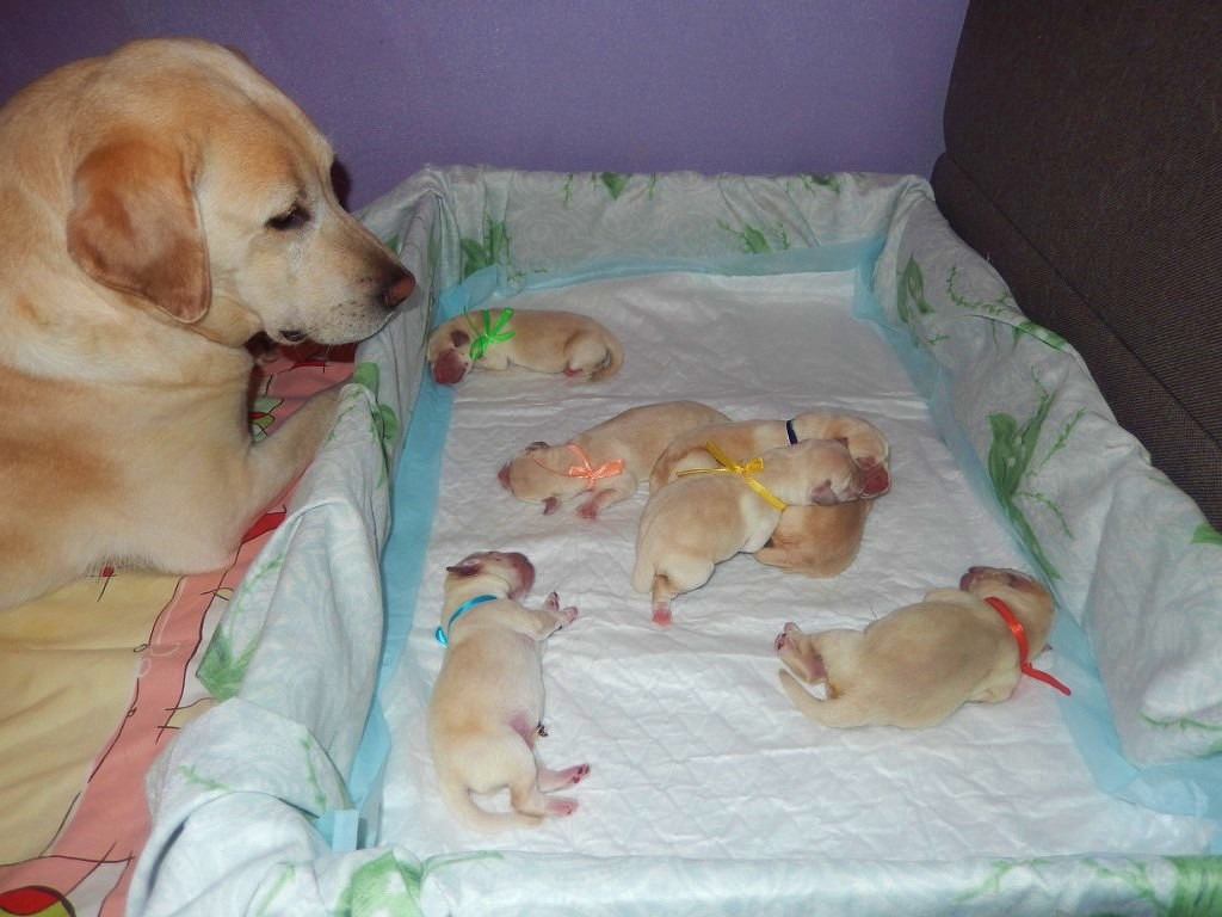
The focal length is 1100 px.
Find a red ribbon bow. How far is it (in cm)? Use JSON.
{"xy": [1024, 647], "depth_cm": 76.8}
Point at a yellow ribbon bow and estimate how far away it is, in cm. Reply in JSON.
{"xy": [742, 471], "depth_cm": 85.2}
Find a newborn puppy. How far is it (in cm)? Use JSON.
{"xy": [495, 694], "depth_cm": 70.4}
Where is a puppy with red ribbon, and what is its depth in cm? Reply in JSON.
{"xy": [925, 656], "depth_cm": 71.8}
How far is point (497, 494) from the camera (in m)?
0.93
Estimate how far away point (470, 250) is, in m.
1.15
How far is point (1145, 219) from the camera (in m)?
0.77
